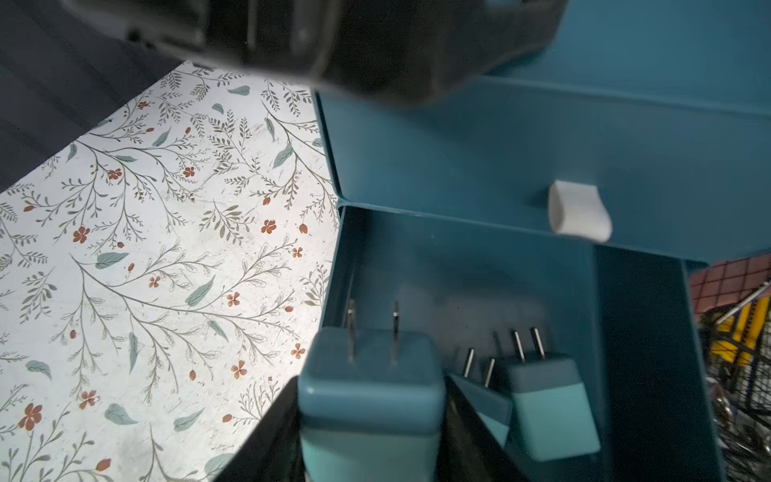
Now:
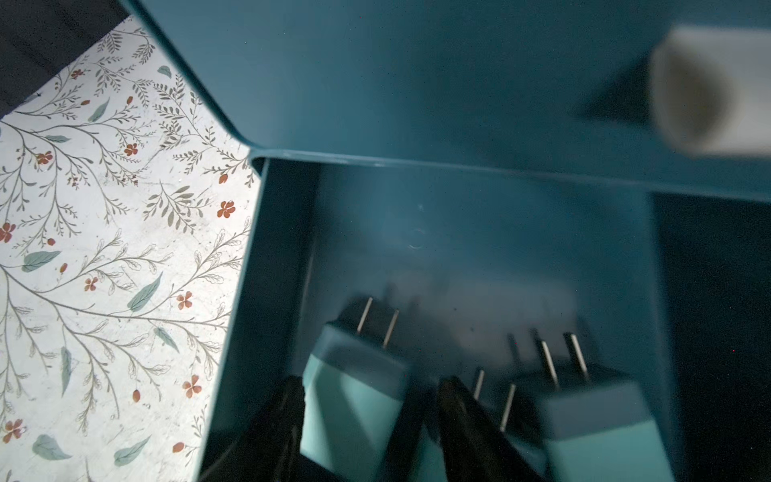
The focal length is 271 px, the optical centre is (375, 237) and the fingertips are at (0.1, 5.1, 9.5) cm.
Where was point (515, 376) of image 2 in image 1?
[496, 357]
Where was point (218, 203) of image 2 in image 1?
[262, 221]
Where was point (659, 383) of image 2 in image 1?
[594, 367]
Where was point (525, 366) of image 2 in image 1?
[504, 353]
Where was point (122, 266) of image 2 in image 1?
[181, 269]
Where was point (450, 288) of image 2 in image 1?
[452, 295]
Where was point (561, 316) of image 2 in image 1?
[530, 319]
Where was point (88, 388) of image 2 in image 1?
[152, 367]
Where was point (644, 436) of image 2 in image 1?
[576, 392]
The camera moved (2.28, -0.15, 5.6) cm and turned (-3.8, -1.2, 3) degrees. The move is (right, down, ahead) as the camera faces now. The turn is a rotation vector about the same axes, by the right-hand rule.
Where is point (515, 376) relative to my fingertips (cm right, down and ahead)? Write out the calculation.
Same point in image 1: (496, 357)
Lens distortion: small, but non-square pixels can throw off triangulation
Depth ~ 12.4 cm
Right of the camera ~ 6.4 cm
Down from the camera ~ 6.0 cm
From the fingertips = (right, down, depth) - fingertips = (6.4, 6.0, 12.4) - (0.1, 5.1, 9.5) = (6.3, 0.9, 2.9) cm
Between the fingers? no
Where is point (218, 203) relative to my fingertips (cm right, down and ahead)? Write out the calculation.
Same point in image 1: (262, 221)
Lens distortion: small
Without the rotation = (262, 221) rotated by (3.8, 1.2, -3) degrees = (267, 209)
Parallax in x = 267 - 218 = 49 px
Pixels from centre = 267 - 375 = -108 px
Depth = (focal length * move right - pixels from centre * move ahead) / parallax = (271 * 2.28 - (-108) * 5.6) / 49 = (617.88 - (-604.8)) / 49 = 1222.68 / 49 = 25.0 cm
Right of the camera ~ -14.6 cm
Down from the camera ~ -2.9 cm
From the fingertips = (right, down, depth) - fingertips = (-14.6, -2.9, 25.0) - (0.1, 5.1, 9.5) = (-14.7, -8.0, 15.5) cm
Between the fingers? no
